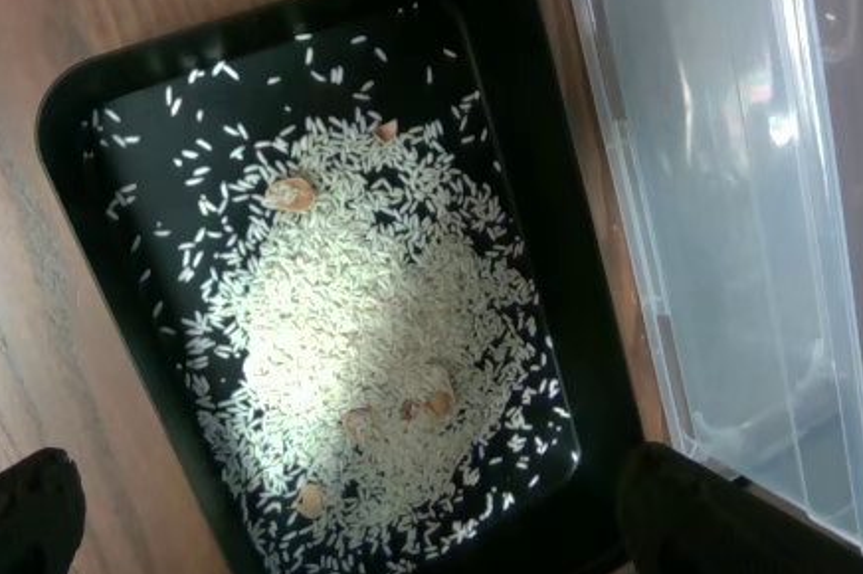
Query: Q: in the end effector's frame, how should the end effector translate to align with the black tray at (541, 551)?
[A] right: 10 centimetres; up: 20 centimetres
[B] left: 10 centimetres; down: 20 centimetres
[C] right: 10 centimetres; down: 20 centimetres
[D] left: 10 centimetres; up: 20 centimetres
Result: [C]
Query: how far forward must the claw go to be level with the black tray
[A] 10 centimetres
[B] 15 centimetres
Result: [B]
